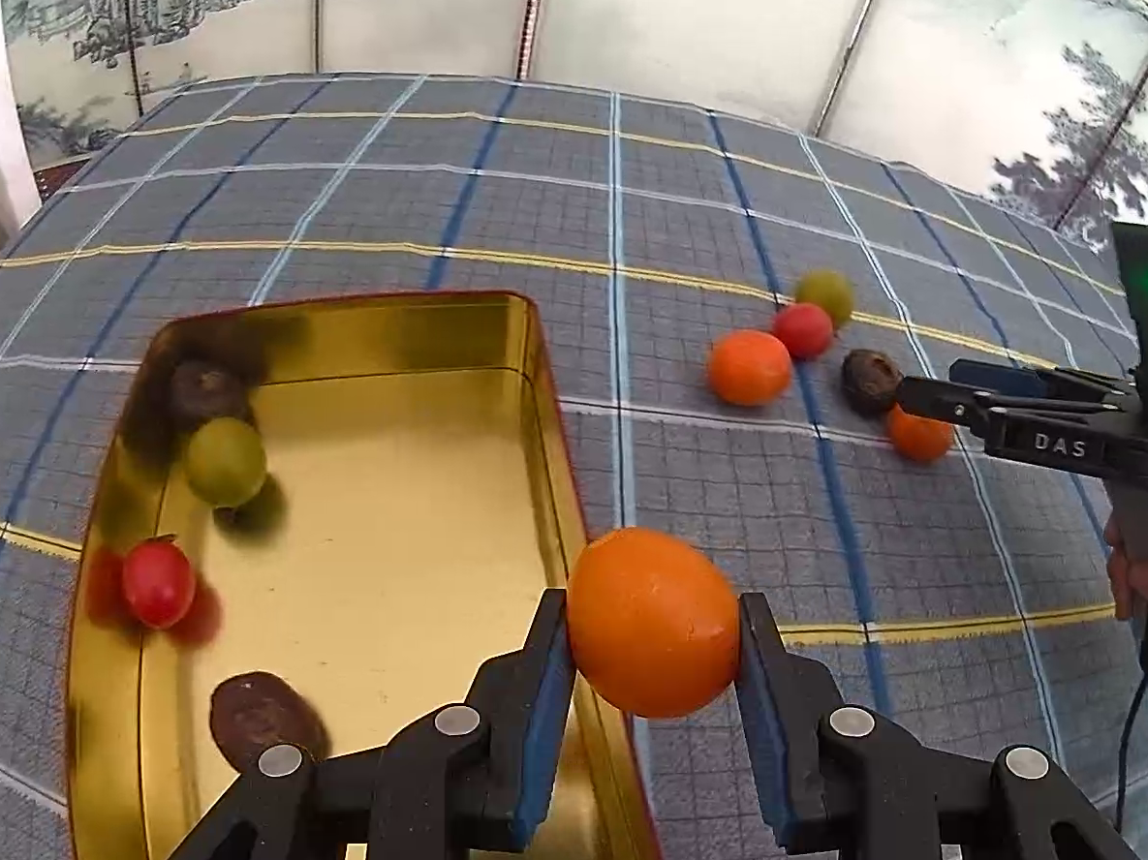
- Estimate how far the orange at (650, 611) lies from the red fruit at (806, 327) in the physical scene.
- about 10.0 in
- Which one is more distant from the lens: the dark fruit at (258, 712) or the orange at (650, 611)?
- the dark fruit
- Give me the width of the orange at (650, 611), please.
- about 1.2 in
